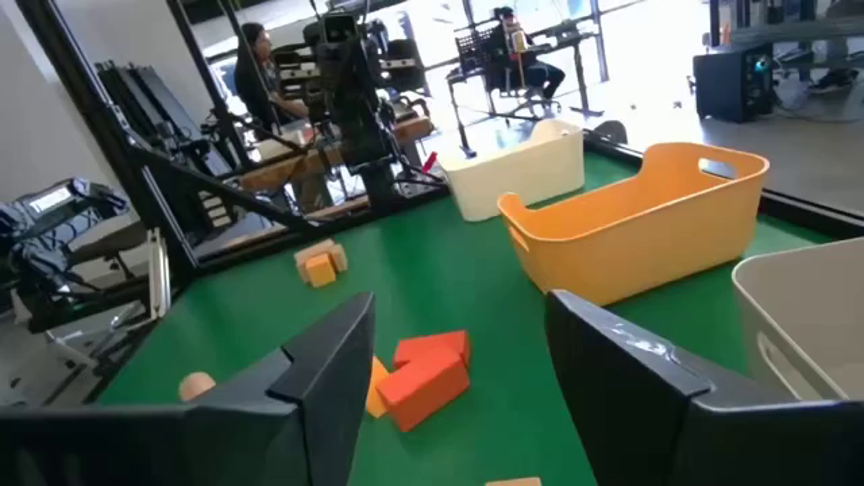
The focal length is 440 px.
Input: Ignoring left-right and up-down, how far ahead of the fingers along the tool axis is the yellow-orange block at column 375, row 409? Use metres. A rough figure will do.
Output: 0.16 metres.
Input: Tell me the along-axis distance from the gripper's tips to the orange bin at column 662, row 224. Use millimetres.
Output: 212 millimetres.
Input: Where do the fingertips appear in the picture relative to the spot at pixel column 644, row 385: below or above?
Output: Above.
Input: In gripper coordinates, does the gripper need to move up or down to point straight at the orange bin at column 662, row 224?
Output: Down.
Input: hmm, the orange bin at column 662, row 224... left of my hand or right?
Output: Right.
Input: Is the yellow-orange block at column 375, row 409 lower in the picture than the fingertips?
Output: Yes.
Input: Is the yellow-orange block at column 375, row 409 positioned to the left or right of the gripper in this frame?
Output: Left.
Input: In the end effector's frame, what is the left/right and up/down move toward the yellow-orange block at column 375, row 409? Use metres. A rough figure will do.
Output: Left 0.05 metres / down 0.18 metres.
